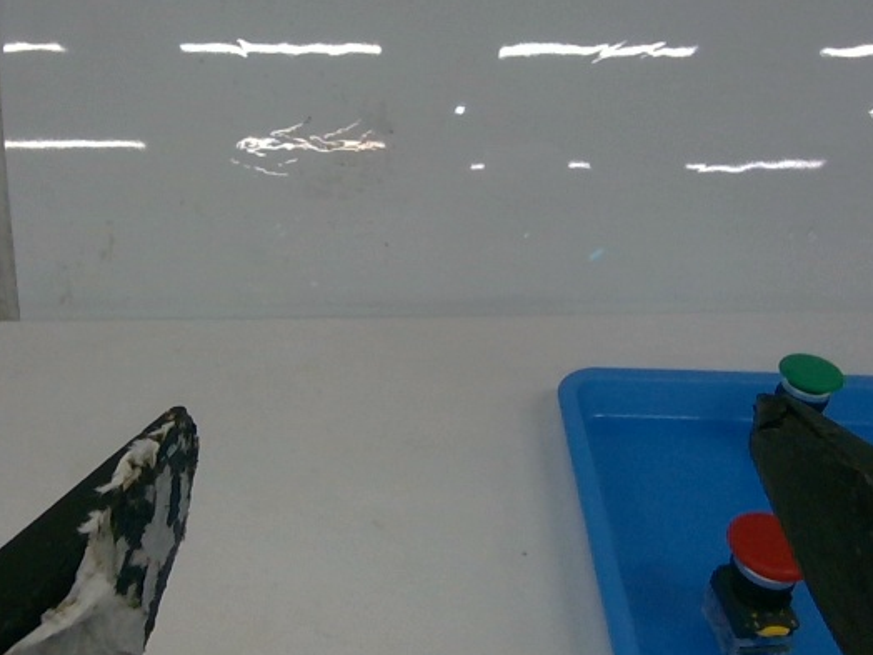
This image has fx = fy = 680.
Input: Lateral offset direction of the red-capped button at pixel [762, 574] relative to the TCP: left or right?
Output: Right
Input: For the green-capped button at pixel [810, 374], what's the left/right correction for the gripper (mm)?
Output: Right: 245 millimetres
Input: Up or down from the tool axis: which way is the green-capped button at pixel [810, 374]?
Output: Down
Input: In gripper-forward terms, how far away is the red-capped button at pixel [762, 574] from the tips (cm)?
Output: Roughly 12.2 centimetres
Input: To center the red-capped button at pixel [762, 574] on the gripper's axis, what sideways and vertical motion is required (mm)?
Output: Right: 149 millimetres and down: 207 millimetres
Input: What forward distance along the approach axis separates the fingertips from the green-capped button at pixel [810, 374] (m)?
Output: Roughly 0.268 metres
